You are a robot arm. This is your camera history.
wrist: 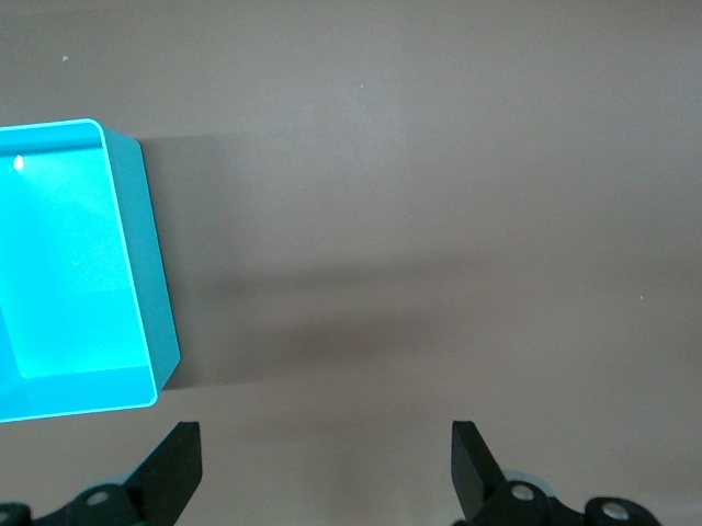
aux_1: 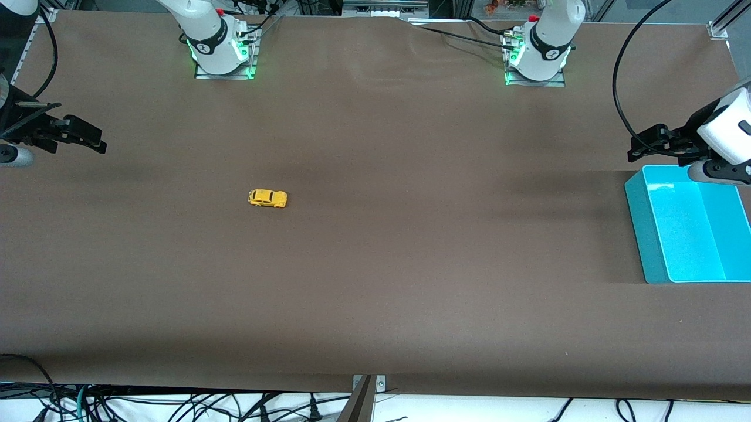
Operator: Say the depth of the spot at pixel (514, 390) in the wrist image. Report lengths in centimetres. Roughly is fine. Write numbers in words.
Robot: sixty-one centimetres
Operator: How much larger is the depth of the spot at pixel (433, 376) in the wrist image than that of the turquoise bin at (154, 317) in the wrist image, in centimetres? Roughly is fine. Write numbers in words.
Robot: ten centimetres
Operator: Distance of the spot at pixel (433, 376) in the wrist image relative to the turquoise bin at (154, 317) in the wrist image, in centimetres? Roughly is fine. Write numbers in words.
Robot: thirty-eight centimetres
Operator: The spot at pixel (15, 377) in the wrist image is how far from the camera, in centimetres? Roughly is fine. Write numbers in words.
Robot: fifty-seven centimetres
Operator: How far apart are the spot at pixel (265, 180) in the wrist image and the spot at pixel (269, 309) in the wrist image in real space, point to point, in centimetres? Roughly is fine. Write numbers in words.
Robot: seventeen centimetres
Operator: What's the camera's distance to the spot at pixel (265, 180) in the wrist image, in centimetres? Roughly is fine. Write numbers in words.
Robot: fifty-four centimetres
